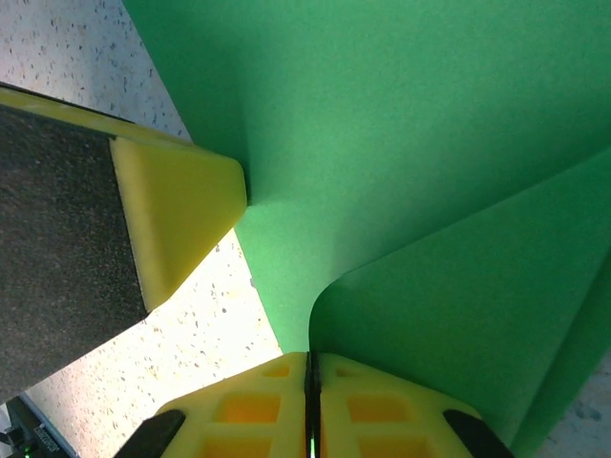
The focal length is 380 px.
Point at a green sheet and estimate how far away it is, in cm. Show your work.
Position in the image: (495, 302)
Endpoints: (451, 226), (547, 430)
Apparent span = √((547 − 451)² + (430 − 226)²) = 225 px
Physical span ≈ 4.0 cm
Depth = focal length × physical span / apparent span = 380 × 4.0 / 225 = 6.8 cm
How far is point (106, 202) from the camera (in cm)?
6.6
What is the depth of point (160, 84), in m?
0.117
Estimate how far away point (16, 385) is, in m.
0.069
